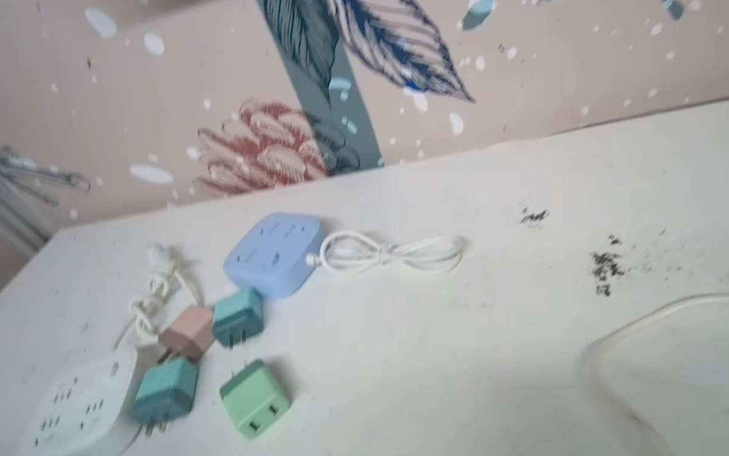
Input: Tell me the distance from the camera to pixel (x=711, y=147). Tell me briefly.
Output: The photo places pixel (x=711, y=147) at a depth of 38.5 cm.
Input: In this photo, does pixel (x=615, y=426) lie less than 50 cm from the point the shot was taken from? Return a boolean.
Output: True
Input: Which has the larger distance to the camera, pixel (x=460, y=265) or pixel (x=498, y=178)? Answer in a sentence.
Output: Depth comparison of pixel (x=460, y=265) and pixel (x=498, y=178): the farther is pixel (x=498, y=178).
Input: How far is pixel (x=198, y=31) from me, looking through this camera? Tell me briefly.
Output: The photo places pixel (x=198, y=31) at a depth of 54.8 cm.
